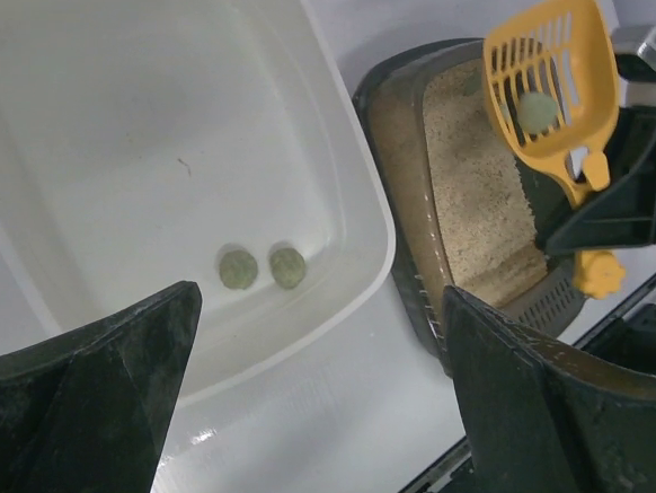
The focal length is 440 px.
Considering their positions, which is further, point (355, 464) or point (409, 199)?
point (355, 464)

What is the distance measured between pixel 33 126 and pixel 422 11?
43.5cm

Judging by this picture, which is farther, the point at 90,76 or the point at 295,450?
the point at 295,450

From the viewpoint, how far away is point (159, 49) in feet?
1.277

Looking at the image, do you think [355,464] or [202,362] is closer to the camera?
[202,362]

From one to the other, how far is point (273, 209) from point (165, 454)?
23.6cm

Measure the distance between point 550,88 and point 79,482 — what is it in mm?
368

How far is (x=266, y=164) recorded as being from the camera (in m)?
0.429

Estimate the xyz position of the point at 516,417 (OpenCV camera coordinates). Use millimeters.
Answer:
(39, 36, 91)

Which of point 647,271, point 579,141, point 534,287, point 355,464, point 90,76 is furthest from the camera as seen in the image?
point 647,271

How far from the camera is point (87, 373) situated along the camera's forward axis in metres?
0.089

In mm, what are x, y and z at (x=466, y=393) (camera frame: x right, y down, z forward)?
(38, 41, 122)

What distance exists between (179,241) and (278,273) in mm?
93

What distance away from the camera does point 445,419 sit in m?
0.515

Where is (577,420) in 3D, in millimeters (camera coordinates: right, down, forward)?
(40, 28, 71)

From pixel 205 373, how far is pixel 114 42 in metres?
0.289

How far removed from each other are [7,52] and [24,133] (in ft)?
0.207

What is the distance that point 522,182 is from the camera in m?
0.569

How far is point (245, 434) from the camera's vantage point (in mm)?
410

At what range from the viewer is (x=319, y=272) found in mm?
446

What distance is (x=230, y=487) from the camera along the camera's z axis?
0.401 m

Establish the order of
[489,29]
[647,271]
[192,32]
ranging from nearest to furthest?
[192,32]
[489,29]
[647,271]

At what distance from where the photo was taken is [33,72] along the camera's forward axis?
346 mm
